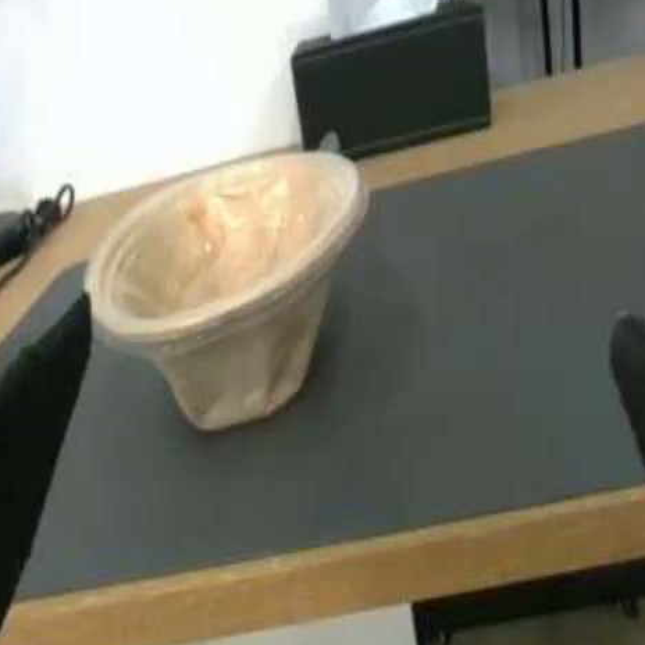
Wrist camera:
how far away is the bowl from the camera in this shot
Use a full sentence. The scene depth at the bowl is 0.284 m.
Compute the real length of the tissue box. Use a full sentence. Judging from the image, the tissue box is about 0.190 m long.
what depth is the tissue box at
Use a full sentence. The range from the camera to the tissue box is 0.681 m.
